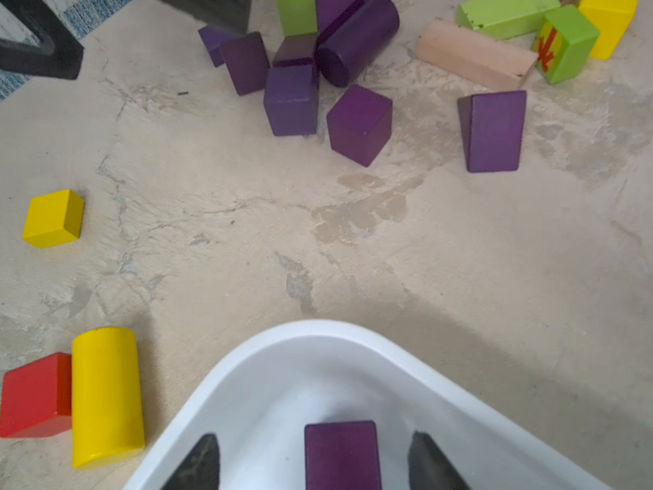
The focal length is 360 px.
Of the storage bin at (445, 398) and the red block at (35, 396), which lies nearer to the camera?
the storage bin
Of the yellow cylinder at (106, 396) and the spot at pixel (208, 145), which lies nearer to the camera?
the yellow cylinder at (106, 396)
Of the spot at pixel (593, 433) and the spot at pixel (29, 117), which lies nearer to the camera?
the spot at pixel (593, 433)
Of the spot at pixel (172, 135) and the spot at pixel (63, 355), which lies nearer to the camera?
the spot at pixel (63, 355)
Of the spot at pixel (19, 11) and the spot at pixel (645, 106), which lies nearer to the camera?
the spot at pixel (19, 11)
